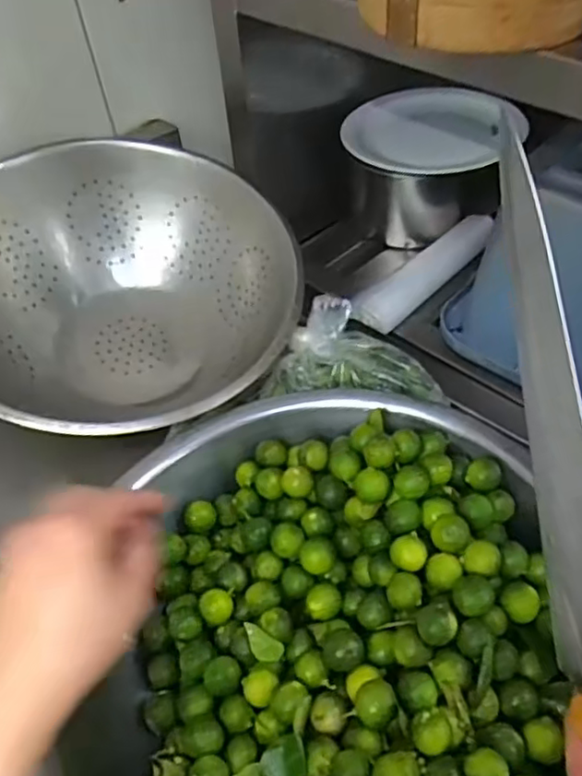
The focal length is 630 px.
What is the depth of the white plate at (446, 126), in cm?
82.0
